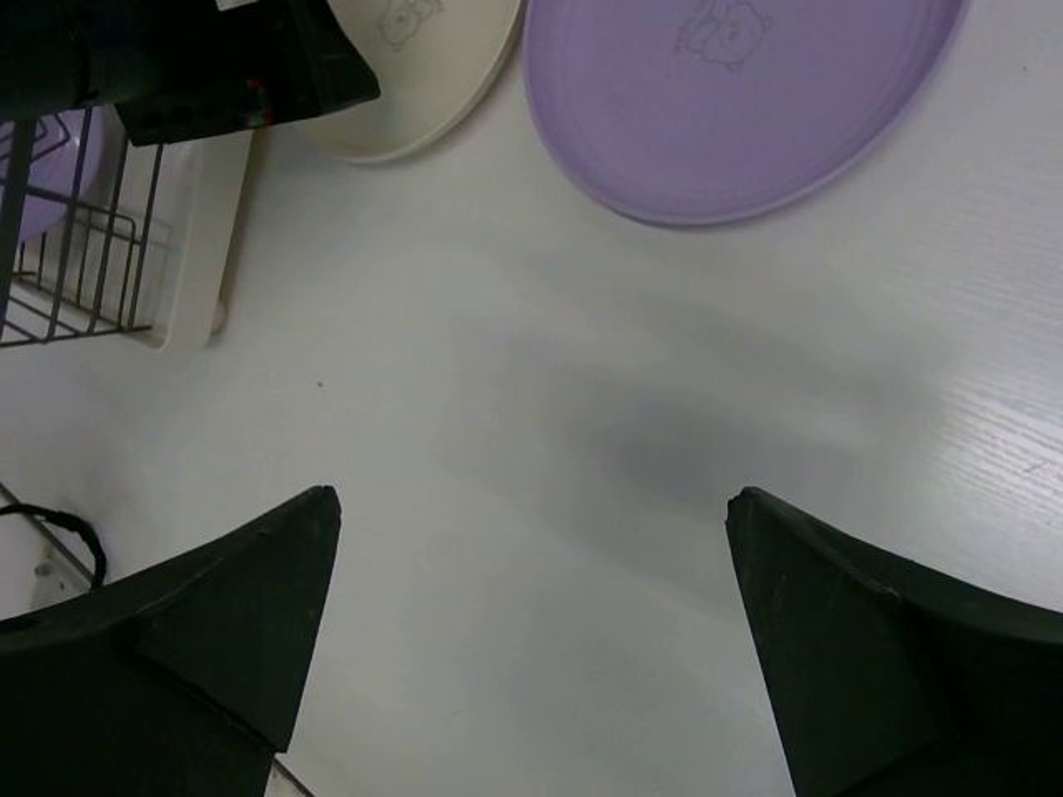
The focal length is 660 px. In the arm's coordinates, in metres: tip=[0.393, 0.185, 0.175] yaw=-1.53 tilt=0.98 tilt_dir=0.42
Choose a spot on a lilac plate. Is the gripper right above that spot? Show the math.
Lilac plate: pixel (731, 100)
Spot straight below the gripper: (724, 461)
Gap right in the picture ≈ 0.008 m
Gap up in the picture ≈ 0.171 m
Picture right, in the arm's axes = (cos(yaw), sin(yaw)) = (cos(-1.53), sin(-1.53)) = (0.041, -0.999)
Picture up, in the arm's axes = (-sin(yaw), cos(yaw)) = (0.999, 0.041)
Move = gap right · picture right + gap up · picture up = 0.008 · (0.041, -0.999) + 0.171 · (0.999, 0.041) = (0.171, -0.001) m
New position = tip + move = (0.393, 0.185) + (0.171, -0.001) = (0.564, 0.184) m
Length of the move = √(0.171² + (-0.001)²) = 0.171 m
Lined up (within 0.02 m)? 0.171 ≥ 0.02, so no
